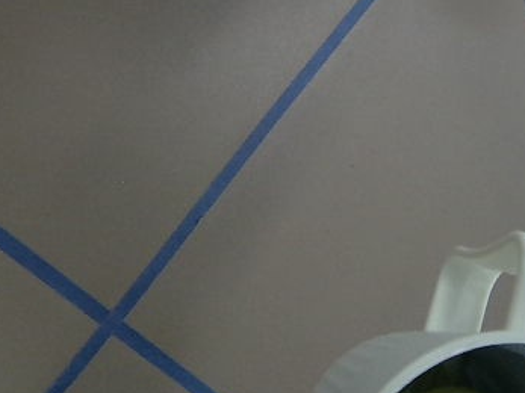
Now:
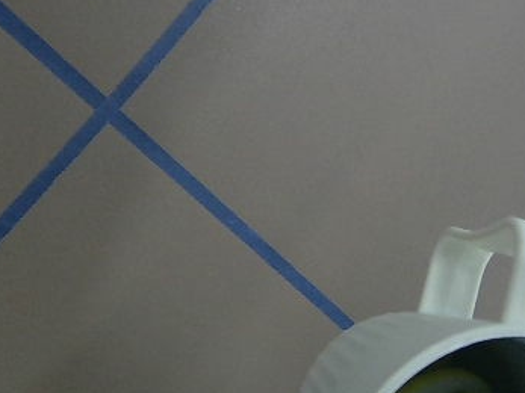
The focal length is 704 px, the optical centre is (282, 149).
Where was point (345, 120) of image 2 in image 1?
[336, 303]
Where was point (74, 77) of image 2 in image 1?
[81, 296]
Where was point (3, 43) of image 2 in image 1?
[15, 273]
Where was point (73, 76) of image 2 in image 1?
[79, 295]
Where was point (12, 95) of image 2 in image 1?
[23, 321]
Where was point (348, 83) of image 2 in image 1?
[337, 269]
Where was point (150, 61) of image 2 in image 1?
[151, 272]
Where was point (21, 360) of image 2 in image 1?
out of view
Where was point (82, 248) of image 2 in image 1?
out of view
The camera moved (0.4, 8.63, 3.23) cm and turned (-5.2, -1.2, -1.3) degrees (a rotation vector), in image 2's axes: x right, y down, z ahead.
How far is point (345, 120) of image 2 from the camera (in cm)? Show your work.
Same point in image 1: (336, 303)
Lens distortion: small
With the camera's turn undone = (336, 303) rotated by (5.2, 1.2, 1.3) degrees = (347, 239)
Shift in y = 239 − 120 = 119 px
Pixels from centre = 239 − 149 = 90 px
Depth = (focal length × move down − pixels from centre × move ahead) ÷ shift = (704 × 8.63 − 90 × 3.23) ÷ 119 = (6075.52 − 290.7) ÷ 119 = 5784.82 ÷ 119 = 48.6 cm
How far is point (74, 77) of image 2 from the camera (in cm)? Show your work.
Same point in image 1: (81, 296)
Lens distortion: small
With the camera's turn undone = (81, 296) rotated by (5.2, 1.2, 1.3) degrees = (97, 225)
Shift in y = 225 − 77 = 148 px
Pixels from centre = 225 − 149 = 76 px
Depth = (focal length × move down − pixels from centre × move ahead) ÷ shift = (704 × 8.63 − 76 × 3.23) ÷ 148 = (6075.52 − 245.48) ÷ 148 = 5830.04 ÷ 148 = 39.4 cm
